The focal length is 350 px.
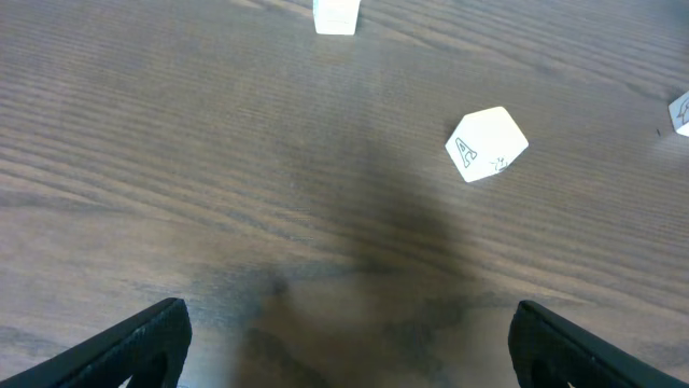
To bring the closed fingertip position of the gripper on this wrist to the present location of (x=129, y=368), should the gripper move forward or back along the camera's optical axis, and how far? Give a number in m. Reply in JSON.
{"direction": "back", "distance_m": 0.024}

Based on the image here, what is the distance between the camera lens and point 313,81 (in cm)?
23.9

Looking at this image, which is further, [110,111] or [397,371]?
[110,111]

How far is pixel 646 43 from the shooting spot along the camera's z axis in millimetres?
314

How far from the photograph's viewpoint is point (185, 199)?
0.188m

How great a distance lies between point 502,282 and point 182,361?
0.162 meters

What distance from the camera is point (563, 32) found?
30.6 cm

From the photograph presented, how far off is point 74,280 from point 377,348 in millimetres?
146

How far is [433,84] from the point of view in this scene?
9.98 inches

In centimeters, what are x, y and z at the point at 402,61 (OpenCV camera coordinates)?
(4.1, -9.9, 26.0)

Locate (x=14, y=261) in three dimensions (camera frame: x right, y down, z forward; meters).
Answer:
(-0.157, 0.031, 0.163)

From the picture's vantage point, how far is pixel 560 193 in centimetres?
22.4

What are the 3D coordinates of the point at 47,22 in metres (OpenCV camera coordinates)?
(-0.201, -0.116, 0.232)

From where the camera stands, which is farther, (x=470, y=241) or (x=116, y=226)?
(x=470, y=241)

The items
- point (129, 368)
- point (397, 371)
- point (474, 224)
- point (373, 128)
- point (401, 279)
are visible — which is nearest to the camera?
point (129, 368)

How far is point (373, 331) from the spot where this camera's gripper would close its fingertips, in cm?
8.3

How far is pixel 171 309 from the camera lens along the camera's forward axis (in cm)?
8.7

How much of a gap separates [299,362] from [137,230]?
105 millimetres

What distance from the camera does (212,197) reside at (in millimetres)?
191

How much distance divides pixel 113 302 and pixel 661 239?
31.2 cm

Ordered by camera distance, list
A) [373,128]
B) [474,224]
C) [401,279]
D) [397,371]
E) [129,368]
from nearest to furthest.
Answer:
[129,368]
[397,371]
[401,279]
[474,224]
[373,128]

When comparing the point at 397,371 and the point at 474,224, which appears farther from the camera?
the point at 474,224

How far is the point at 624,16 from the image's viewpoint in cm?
33.1

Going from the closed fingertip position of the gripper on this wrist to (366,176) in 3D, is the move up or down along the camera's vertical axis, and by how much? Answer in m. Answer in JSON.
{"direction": "up", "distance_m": 0.045}

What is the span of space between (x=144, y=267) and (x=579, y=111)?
0.306 m

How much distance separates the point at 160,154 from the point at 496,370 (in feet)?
0.694

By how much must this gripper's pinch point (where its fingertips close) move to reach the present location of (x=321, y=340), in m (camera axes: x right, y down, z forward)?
(-0.011, 0.035, 0.070)
